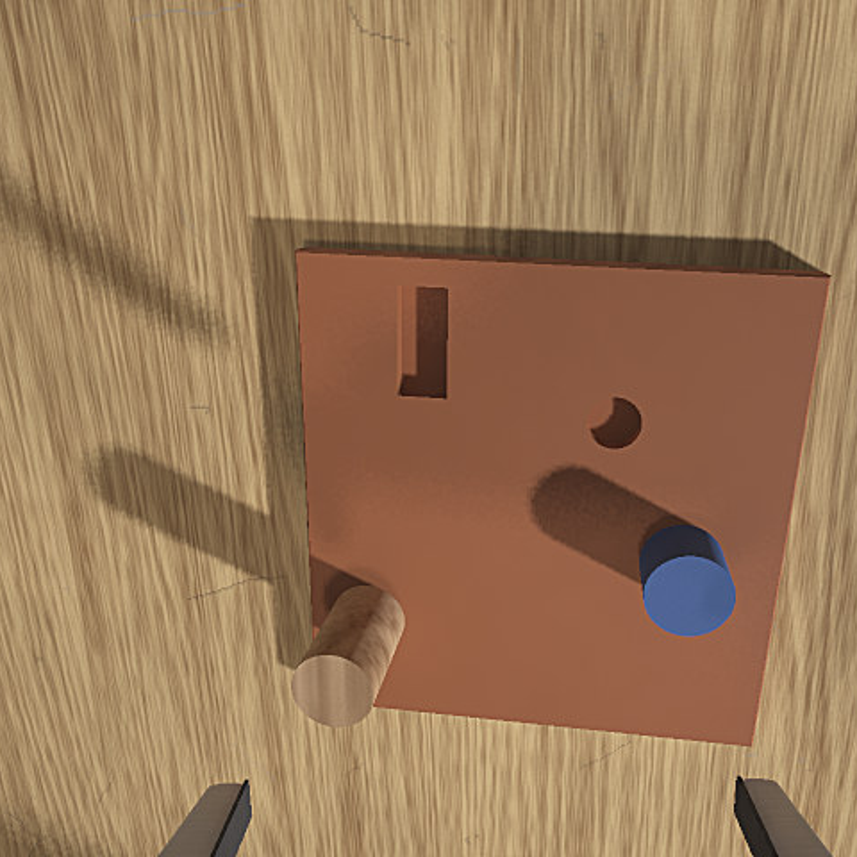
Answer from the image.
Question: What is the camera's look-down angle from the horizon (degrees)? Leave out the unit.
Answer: 69

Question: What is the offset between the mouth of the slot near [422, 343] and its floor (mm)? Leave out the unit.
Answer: 5

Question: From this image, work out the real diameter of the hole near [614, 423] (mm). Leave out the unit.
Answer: 13

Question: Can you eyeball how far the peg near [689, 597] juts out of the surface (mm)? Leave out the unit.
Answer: 17

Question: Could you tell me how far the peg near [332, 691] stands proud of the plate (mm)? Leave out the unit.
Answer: 32

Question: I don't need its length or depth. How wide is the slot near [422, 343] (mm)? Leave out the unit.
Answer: 12

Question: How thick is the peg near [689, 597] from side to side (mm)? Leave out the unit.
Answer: 21

